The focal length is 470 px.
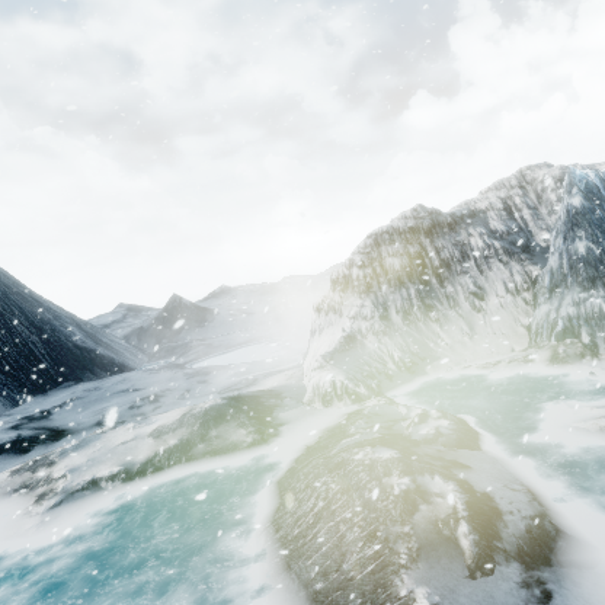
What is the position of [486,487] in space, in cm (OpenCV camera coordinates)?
(261, 262, 625)

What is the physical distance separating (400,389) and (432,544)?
7591mm

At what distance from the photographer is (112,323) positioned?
61.6 metres

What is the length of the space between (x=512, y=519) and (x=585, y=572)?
95 cm

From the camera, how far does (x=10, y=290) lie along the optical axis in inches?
1184

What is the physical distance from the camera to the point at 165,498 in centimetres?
1026

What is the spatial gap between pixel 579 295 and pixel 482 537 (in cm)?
1014

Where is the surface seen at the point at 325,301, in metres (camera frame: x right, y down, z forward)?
(0.96, 0.01, 18.13)

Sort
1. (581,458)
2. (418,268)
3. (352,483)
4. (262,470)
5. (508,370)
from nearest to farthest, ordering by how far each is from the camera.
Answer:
1. (352,483)
2. (581,458)
3. (262,470)
4. (508,370)
5. (418,268)

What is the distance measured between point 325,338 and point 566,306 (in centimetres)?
789

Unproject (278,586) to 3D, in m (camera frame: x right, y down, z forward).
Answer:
(-0.29, 3.73, 6.05)

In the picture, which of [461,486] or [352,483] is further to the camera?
[352,483]

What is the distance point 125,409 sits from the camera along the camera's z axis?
705 inches

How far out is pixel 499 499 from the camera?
598 cm

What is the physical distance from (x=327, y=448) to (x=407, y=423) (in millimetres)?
1810

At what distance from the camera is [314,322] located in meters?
18.7

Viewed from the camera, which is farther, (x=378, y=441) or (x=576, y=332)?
(x=576, y=332)

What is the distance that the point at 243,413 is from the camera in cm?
1281

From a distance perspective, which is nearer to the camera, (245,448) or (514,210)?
(245,448)

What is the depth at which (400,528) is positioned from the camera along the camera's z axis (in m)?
5.75

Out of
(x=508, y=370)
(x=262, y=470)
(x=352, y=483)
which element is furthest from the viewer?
(x=508, y=370)

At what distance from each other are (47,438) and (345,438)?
11.9 meters

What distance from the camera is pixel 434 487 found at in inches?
245
